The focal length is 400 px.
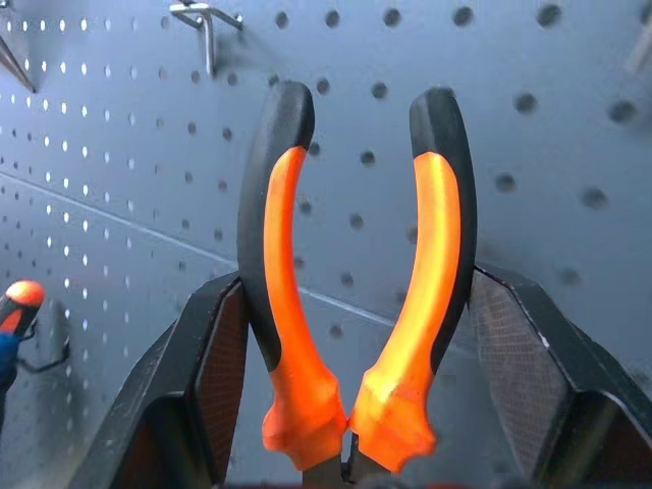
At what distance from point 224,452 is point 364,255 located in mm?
97

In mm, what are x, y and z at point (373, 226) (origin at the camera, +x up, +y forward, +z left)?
(6, 154, -20)

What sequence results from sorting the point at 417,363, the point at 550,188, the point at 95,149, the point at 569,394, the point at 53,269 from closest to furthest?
the point at 569,394
the point at 417,363
the point at 550,188
the point at 95,149
the point at 53,269

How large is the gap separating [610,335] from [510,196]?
2.00 inches

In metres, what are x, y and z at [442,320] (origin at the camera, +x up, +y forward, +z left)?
(-0.017, 0.084, -0.026)

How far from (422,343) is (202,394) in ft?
0.15

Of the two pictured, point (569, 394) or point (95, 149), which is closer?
point (569, 394)

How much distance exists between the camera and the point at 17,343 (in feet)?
0.88

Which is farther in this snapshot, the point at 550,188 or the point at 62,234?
the point at 62,234

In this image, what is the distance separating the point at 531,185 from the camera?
12.4 cm

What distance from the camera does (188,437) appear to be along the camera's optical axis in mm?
64

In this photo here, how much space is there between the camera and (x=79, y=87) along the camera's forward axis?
0.813 feet

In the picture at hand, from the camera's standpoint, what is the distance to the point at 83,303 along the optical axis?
27.1 centimetres

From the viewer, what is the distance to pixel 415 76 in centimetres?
13.9

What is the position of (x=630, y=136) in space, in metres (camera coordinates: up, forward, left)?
(0.030, 0.110, -0.086)

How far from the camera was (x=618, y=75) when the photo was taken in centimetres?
11.0

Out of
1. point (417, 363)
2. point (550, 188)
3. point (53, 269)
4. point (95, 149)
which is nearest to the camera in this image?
point (417, 363)

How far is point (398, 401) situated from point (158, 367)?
0.154ft

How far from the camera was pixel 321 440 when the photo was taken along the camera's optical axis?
86 mm

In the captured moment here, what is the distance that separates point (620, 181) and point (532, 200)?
0.076ft

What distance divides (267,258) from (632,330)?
109 millimetres

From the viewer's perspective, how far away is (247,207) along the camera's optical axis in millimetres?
85

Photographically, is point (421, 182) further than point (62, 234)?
No
